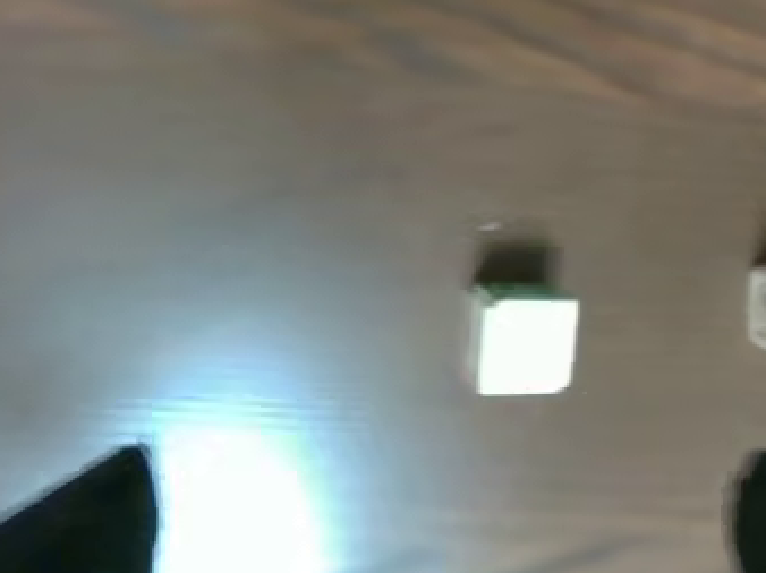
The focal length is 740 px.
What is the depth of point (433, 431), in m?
0.275
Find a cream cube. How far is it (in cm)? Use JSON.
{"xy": [524, 318], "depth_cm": 24.6}
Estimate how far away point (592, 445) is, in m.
0.292
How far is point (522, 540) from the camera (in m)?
0.290
